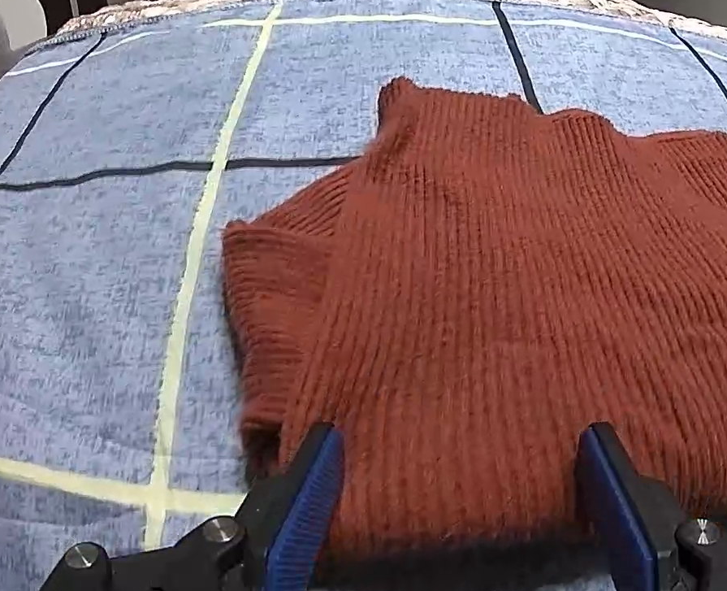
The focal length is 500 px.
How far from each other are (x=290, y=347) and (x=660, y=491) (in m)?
0.101

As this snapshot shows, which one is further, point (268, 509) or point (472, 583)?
point (472, 583)

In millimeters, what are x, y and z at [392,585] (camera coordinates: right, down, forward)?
(5, 78, 119)

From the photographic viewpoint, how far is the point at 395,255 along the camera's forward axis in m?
0.165

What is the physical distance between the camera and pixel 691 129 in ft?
0.797

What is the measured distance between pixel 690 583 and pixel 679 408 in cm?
7.3

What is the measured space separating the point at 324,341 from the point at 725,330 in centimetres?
12.9

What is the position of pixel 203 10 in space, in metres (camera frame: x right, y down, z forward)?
(-0.136, -0.221, 0.336)

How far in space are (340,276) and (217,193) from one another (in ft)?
0.304

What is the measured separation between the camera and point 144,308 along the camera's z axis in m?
0.181

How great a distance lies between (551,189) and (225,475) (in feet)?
0.550

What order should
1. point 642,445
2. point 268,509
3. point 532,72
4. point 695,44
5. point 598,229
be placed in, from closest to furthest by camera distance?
point 268,509 → point 642,445 → point 598,229 → point 532,72 → point 695,44

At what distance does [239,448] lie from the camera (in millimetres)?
146

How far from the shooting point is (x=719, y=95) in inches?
10.46

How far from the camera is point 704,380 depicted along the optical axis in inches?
4.81

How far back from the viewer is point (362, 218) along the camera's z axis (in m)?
0.175

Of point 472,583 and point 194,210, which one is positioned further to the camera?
point 194,210

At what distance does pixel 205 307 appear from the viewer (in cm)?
17.9

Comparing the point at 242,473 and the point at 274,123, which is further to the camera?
the point at 274,123

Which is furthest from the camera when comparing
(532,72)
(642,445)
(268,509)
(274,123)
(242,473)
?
(532,72)

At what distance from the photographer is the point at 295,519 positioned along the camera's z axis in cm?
8.5

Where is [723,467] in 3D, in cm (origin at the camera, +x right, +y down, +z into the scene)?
(9.9, 5.0, 10.8)

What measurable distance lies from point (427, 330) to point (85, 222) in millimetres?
171
